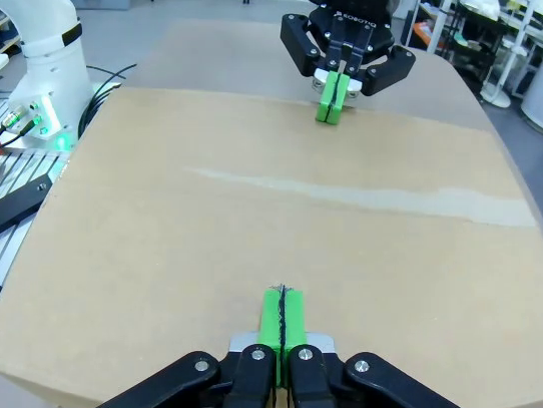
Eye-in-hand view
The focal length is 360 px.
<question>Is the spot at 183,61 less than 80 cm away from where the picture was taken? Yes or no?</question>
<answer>yes</answer>
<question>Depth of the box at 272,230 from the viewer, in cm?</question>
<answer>19.7</answer>
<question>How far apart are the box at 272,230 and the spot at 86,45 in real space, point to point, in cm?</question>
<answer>303.8</answer>
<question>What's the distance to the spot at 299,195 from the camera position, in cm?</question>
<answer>21.7</answer>
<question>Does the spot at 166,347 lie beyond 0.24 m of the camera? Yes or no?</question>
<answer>no</answer>
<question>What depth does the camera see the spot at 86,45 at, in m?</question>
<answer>2.494</answer>
